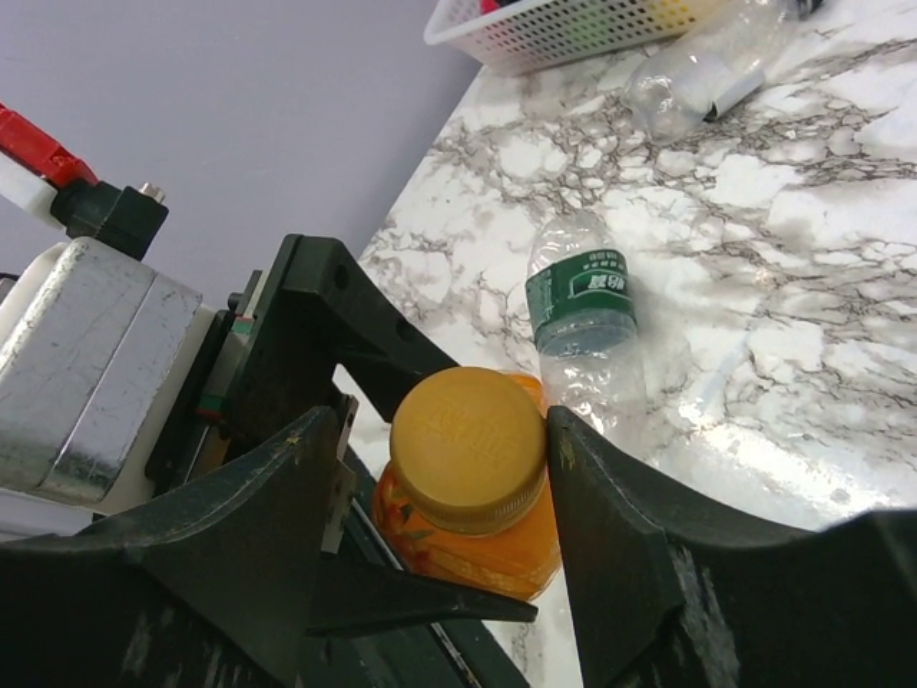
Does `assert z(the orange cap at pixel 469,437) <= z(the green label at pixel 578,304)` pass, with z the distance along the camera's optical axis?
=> yes
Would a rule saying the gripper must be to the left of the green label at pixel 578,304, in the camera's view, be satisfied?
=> yes
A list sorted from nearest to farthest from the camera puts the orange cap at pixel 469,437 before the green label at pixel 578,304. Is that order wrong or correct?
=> correct
